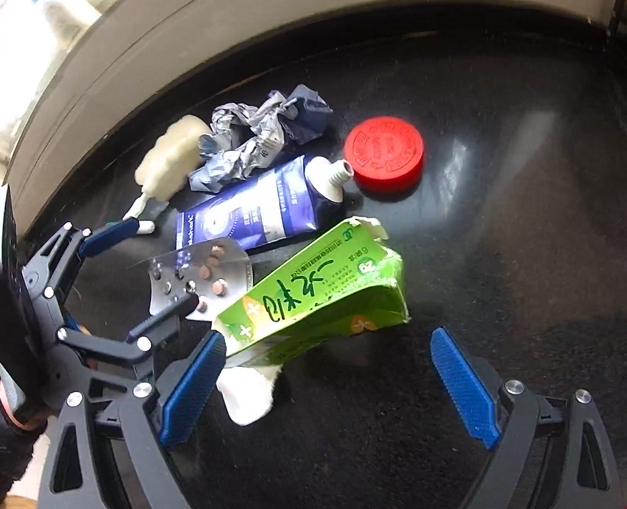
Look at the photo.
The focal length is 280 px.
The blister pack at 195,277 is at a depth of 194 mm.
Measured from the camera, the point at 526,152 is 137 mm away.
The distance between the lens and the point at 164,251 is 217 mm.
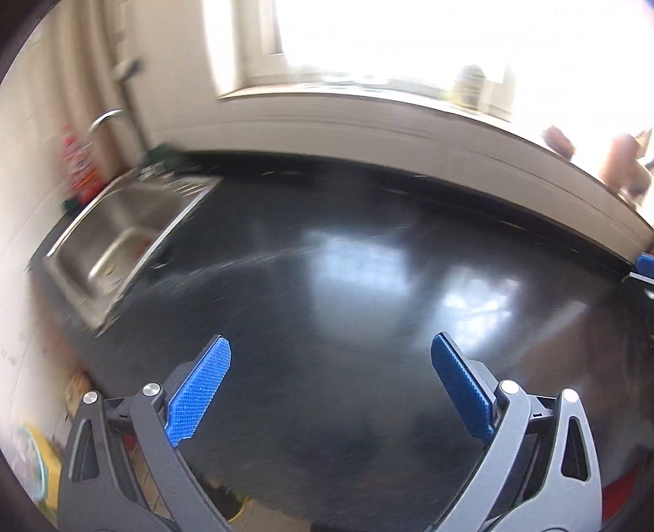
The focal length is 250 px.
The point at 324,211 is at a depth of 412 mm.
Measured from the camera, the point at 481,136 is 326 mm away.
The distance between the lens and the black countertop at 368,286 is 319 mm.
